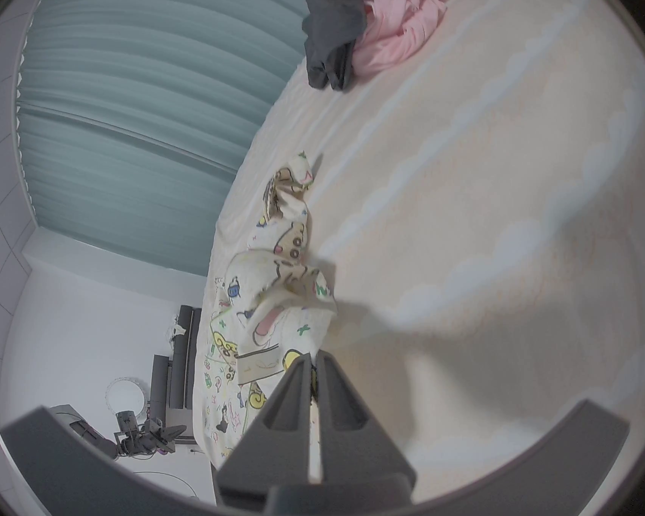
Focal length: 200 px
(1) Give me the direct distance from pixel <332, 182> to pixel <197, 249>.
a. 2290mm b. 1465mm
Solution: a. 2290mm
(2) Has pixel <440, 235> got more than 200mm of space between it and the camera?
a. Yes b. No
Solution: b. No
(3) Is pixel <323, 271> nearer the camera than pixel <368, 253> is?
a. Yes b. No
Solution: b. No
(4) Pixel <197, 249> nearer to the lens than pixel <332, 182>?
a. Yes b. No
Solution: b. No
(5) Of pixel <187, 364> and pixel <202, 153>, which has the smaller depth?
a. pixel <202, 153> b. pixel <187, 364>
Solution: a. pixel <202, 153>
